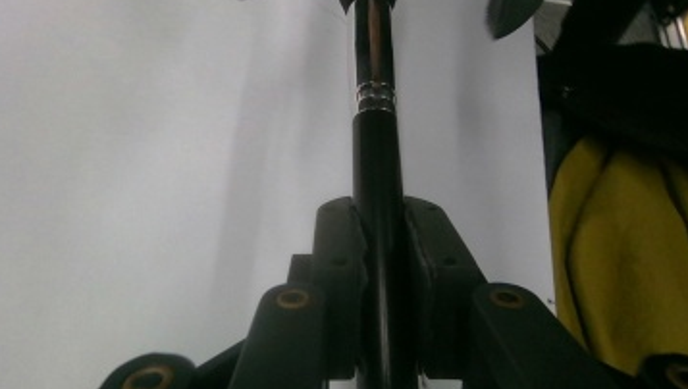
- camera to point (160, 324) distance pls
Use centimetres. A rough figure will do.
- Its depth is about 14 centimetres.
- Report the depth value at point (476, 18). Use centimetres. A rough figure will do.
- Point (476, 18) sits about 22 centimetres away.
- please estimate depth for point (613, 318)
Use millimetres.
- I'd say 215 millimetres.
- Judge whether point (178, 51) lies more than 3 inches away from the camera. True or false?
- True.
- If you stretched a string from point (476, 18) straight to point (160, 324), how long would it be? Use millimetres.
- Around 204 millimetres.
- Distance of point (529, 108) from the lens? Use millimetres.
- Approximately 200 millimetres.
